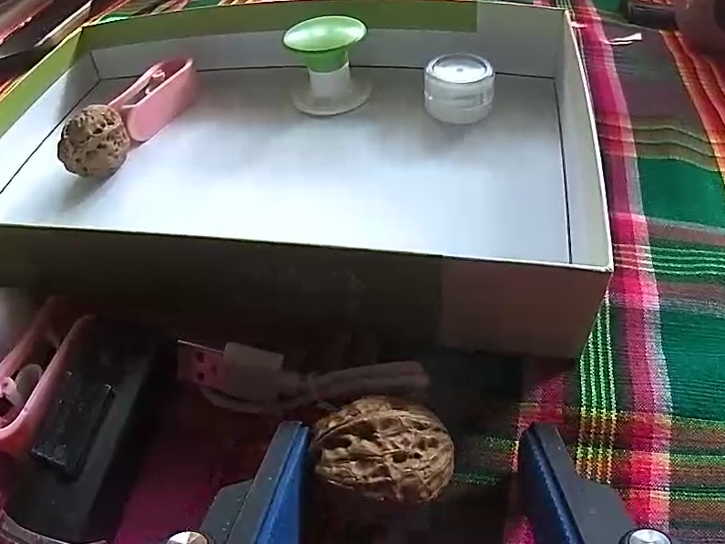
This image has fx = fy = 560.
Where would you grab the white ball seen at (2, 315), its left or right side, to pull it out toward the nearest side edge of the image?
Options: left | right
left
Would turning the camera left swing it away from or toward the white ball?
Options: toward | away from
toward
